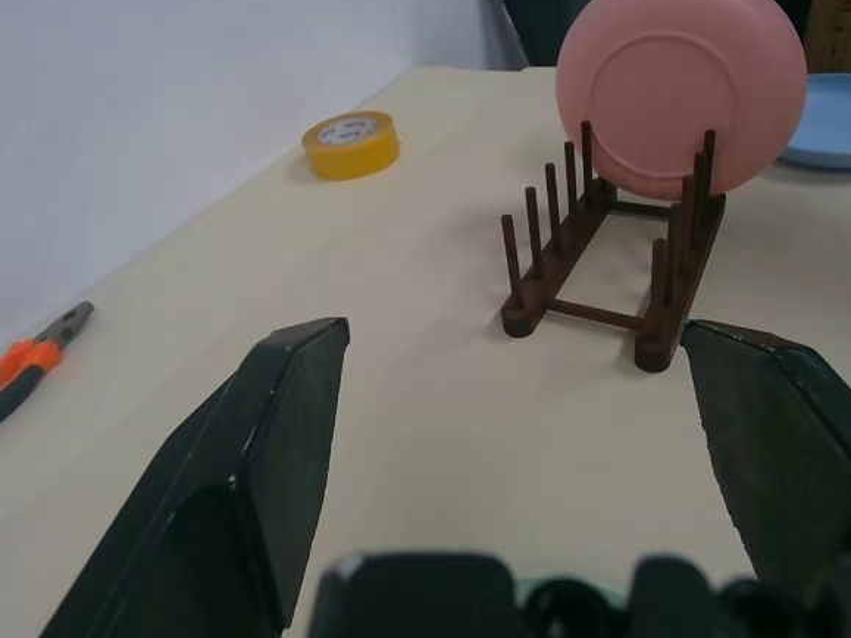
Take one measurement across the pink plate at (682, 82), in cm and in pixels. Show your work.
True span ~ 15.8 cm
Opposite edges: (557, 82), (806, 82)
Apparent span = 806 - 557 = 249 px
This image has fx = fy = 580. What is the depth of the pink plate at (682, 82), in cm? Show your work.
Depth = focal length * true span / apparent span = 580 * 15.8 / 249 = 36.8 cm
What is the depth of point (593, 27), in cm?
38.8
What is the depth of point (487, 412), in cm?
35.5
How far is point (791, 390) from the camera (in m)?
0.071
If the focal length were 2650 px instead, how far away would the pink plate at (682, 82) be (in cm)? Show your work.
Depth = focal length * true span / apparent span = 2650 * 15.8 / 249 = 168.2 cm
